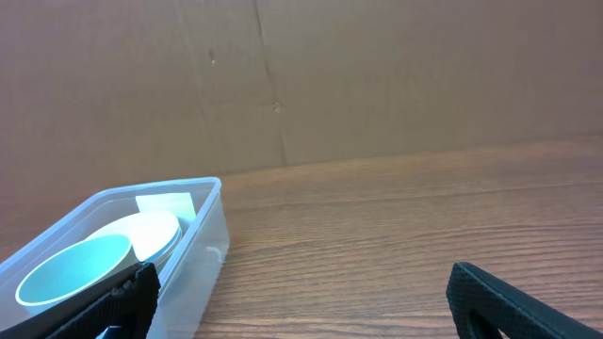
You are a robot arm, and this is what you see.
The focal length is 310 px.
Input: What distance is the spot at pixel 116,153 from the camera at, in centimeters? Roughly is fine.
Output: 67 cm
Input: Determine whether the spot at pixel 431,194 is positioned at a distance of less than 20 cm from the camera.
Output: no
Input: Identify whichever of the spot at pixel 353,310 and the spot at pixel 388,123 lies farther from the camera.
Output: the spot at pixel 388,123
